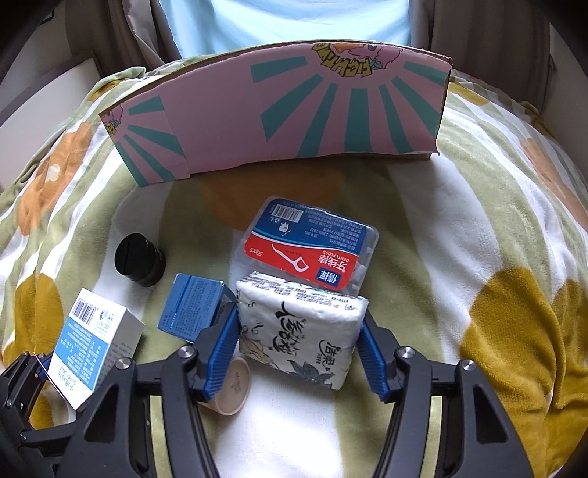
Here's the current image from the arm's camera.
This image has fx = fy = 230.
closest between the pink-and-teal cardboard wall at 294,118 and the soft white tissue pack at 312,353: the soft white tissue pack
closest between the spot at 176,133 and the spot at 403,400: the spot at 403,400
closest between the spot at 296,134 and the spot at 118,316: the spot at 118,316
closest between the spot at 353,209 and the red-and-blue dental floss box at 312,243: the red-and-blue dental floss box at 312,243
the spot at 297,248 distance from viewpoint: 12.1 cm
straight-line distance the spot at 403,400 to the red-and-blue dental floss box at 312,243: 8.8 cm
